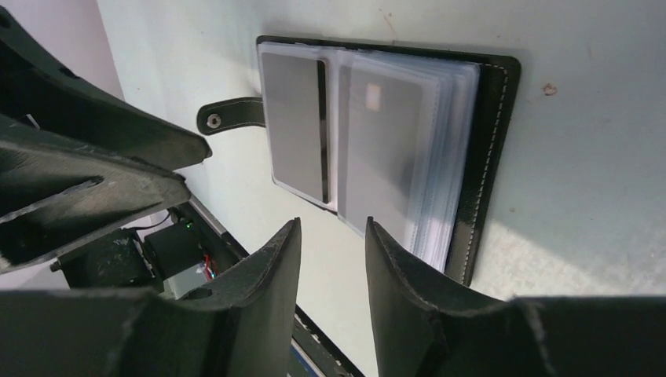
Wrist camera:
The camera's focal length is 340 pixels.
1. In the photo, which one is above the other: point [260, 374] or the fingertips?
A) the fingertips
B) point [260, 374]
A)
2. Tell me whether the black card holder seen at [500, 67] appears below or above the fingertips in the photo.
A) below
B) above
B)
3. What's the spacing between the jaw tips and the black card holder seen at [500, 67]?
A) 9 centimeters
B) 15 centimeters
A)
